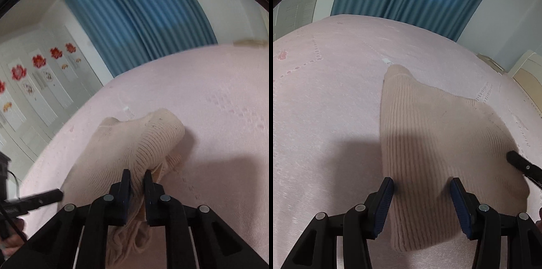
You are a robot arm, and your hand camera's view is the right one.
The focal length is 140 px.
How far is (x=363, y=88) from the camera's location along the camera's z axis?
0.278 meters

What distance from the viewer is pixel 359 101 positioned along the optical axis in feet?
0.821

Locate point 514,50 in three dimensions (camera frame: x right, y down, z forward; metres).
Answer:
(1.499, -1.294, 1.351)

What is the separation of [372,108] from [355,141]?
76mm

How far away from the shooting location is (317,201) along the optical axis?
0.428ft

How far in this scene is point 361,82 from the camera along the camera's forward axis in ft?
0.946

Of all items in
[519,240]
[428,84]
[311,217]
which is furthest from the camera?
[428,84]

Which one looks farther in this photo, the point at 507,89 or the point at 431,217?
the point at 507,89

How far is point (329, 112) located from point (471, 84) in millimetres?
522

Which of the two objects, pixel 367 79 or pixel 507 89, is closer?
pixel 367 79

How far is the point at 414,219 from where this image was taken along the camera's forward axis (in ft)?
0.392

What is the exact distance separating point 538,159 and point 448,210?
55.6 centimetres

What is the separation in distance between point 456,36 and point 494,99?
66.06 inches

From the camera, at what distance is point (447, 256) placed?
125 millimetres

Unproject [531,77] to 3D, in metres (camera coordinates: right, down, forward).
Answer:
(1.388, -0.706, 1.050)

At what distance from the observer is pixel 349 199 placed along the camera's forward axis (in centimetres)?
14.6

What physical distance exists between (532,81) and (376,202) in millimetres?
1826

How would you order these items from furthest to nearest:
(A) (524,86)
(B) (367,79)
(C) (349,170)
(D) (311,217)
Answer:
(A) (524,86), (B) (367,79), (C) (349,170), (D) (311,217)

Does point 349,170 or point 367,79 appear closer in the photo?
point 349,170

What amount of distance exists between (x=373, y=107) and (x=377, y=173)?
12.5 cm

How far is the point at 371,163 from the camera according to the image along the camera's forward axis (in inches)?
7.28

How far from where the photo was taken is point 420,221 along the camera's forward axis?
0.118 m

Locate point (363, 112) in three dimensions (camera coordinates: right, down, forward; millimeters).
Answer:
(-77, -40, 237)
